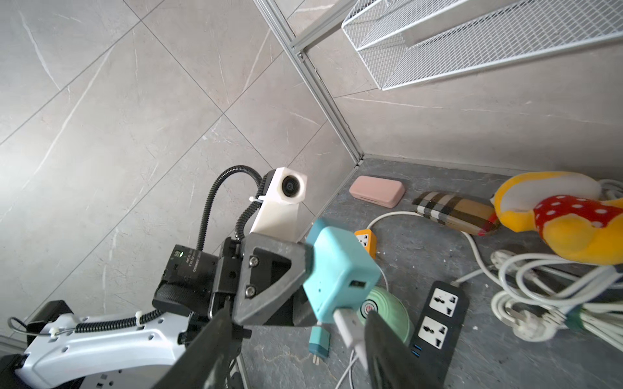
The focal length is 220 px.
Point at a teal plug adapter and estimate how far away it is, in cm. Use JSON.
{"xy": [340, 272], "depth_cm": 11.1}
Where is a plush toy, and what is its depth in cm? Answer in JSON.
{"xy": [555, 215], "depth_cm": 27.8}
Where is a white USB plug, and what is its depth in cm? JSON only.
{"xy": [348, 324], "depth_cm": 11.0}
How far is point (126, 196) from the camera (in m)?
0.555
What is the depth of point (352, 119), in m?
0.755
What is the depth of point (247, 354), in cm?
58.8
